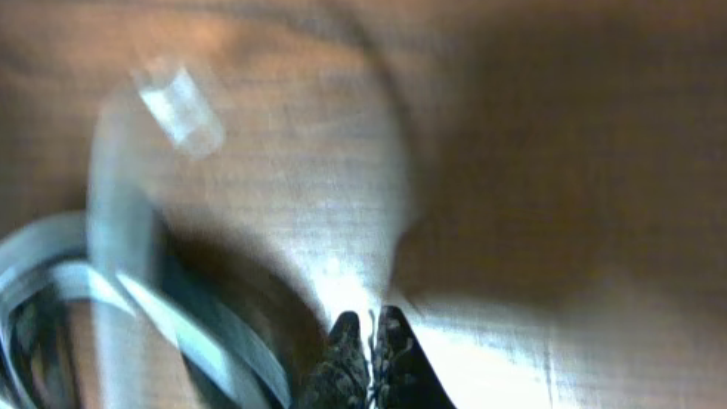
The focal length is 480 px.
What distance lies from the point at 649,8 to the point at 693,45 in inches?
0.41

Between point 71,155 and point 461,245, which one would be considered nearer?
point 461,245

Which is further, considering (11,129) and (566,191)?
(11,129)

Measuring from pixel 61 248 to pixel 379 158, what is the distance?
3.86 inches

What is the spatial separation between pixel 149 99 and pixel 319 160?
49mm

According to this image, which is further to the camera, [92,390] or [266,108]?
[92,390]

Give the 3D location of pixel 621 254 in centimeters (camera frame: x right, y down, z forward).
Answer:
(5.2, 1.0, 9.6)

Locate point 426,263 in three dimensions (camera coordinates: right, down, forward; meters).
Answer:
(0.014, 0.013, 0.108)

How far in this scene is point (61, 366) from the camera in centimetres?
14.5

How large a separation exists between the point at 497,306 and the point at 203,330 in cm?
7.6

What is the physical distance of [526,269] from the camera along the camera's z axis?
0.102 meters

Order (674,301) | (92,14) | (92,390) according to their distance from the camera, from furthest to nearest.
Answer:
(92,390), (92,14), (674,301)

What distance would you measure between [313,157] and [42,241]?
0.294 ft

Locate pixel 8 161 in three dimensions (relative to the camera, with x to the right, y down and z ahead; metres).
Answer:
(-0.104, -0.013, 0.138)

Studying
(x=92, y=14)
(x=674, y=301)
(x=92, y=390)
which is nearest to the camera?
(x=674, y=301)

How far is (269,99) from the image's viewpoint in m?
0.112

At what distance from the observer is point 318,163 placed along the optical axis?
0.364 ft

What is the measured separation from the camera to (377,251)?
0.111 meters

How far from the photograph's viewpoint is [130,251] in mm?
130

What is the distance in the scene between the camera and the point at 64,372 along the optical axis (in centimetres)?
14.5

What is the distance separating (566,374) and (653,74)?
2.49 inches

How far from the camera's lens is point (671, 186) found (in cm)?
9.2

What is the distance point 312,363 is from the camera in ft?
0.396
